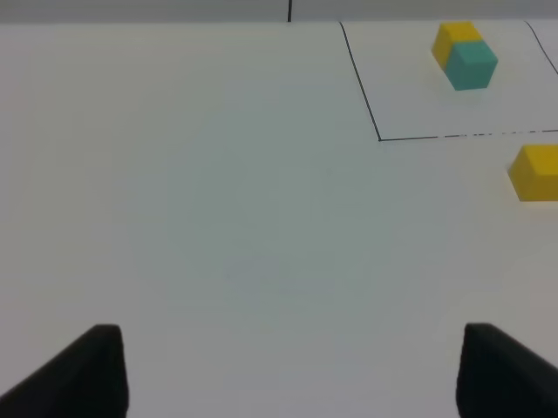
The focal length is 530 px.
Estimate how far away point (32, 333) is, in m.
0.41
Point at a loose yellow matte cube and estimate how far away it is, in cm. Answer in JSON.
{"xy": [534, 172], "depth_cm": 49.5}
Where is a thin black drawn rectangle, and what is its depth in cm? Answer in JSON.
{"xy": [380, 139], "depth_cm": 56.3}
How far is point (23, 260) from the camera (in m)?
0.45
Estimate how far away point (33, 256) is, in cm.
45.5
